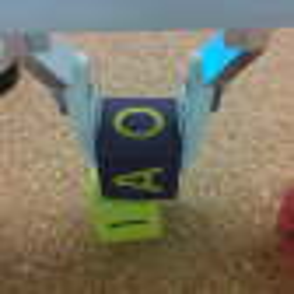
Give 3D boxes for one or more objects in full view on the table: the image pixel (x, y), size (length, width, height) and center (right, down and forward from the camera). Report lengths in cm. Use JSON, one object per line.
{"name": "yellow-green block", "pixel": [113, 218], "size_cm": [3.4, 2.4, 3.4], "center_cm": [-1.1, 3.3, 19.8]}

